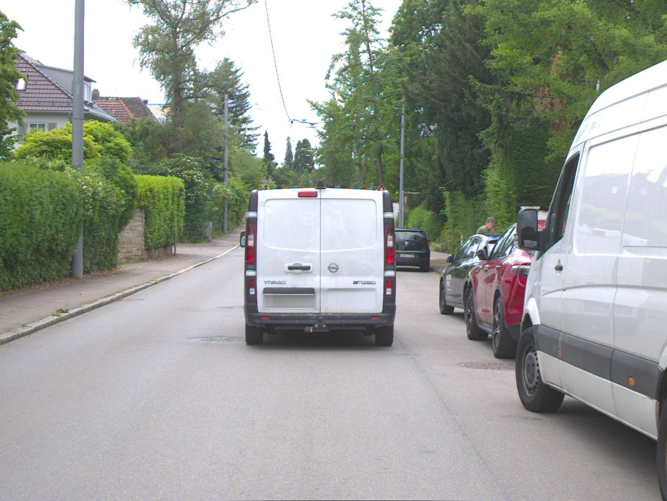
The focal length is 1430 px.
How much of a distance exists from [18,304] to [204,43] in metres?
54.8

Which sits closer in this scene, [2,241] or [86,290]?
[2,241]

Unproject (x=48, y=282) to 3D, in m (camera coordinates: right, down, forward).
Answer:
(-6.10, 0.67, 30.57)

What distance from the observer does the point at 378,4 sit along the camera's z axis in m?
56.9

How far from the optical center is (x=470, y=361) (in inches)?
632

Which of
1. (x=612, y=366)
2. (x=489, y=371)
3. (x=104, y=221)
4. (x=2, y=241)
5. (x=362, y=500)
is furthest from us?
(x=104, y=221)

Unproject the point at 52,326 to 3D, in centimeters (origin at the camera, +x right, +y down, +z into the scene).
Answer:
(-417, 112, 2123)

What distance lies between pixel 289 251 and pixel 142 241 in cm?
3446

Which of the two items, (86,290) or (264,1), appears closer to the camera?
(86,290)

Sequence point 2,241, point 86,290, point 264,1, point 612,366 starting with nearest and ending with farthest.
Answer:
point 612,366
point 2,241
point 86,290
point 264,1

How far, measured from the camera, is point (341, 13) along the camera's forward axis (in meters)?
57.3

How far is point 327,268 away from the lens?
54.3 feet

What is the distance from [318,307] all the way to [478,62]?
34.0m

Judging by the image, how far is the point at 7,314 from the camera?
22.0m

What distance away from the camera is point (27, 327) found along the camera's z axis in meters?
20.0

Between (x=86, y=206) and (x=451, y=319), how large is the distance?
40.4ft

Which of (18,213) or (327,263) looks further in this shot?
(18,213)

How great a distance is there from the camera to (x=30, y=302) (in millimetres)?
24641

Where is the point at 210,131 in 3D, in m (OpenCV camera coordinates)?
(-6.64, -6.40, 77.32)

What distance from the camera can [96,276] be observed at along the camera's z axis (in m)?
34.4

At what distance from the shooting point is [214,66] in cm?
7752

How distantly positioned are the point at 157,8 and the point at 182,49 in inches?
101

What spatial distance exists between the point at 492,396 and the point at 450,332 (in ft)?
24.5
